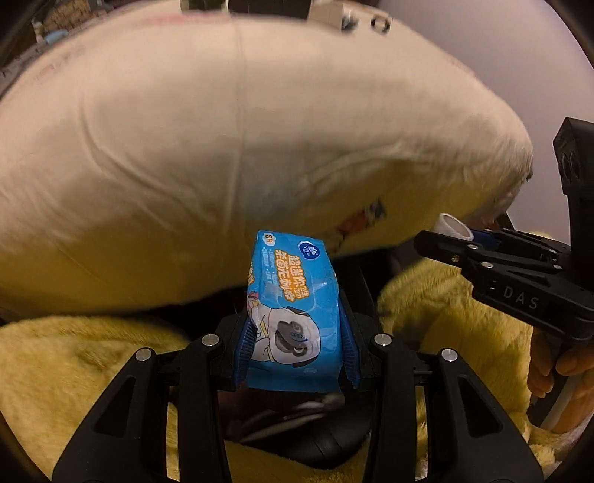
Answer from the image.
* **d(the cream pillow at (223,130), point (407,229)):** 0.250 meters
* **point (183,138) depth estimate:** 0.093 meters
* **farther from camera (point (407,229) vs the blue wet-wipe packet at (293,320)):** point (407,229)
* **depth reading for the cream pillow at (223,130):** 0.099 meters
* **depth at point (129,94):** 0.075 meters
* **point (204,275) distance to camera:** 0.182 meters
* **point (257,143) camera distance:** 0.109 meters
